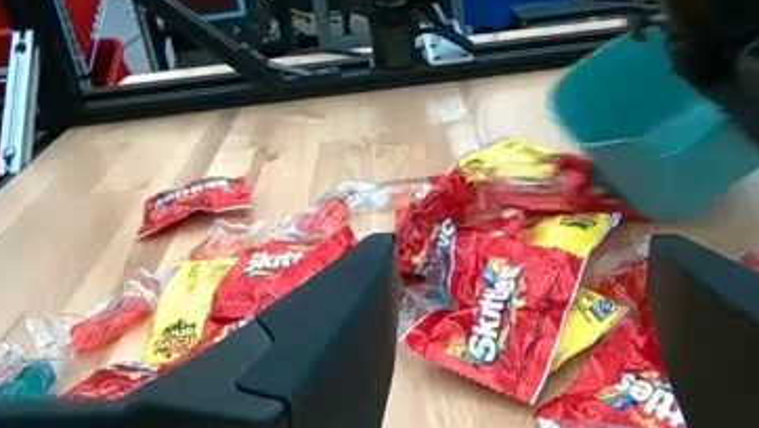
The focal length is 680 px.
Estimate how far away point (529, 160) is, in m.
0.53
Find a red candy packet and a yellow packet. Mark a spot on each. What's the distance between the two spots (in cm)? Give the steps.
Red candy packet: at (214, 196), depth ≈ 50.9 cm
Yellow packet: at (191, 288), depth ≈ 38.8 cm
Difference in the image plane ≈ 5.3 cm
Depth difference = 50.9 − 38.8 = 12.1 cm
Distance = √(difference in the image plane² + depth difference²) = √(5.3² + 12.1²) = 13.2 cm
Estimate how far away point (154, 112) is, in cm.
72.8
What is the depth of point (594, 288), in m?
0.38
